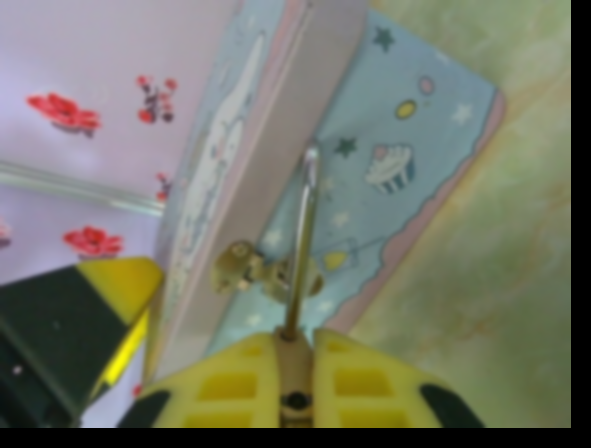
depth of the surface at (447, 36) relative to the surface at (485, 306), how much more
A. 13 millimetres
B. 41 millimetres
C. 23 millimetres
B
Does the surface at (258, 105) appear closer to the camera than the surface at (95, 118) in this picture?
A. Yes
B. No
A
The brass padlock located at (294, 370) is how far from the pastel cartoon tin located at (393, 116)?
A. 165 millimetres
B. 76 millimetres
B
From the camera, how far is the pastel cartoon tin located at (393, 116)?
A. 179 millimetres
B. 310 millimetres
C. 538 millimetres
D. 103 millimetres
D
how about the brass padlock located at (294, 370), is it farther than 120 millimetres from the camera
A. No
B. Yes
A
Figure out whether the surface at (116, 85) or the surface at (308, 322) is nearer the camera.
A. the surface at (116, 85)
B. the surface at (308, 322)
B
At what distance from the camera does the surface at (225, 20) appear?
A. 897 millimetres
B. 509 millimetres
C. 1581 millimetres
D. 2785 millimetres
B
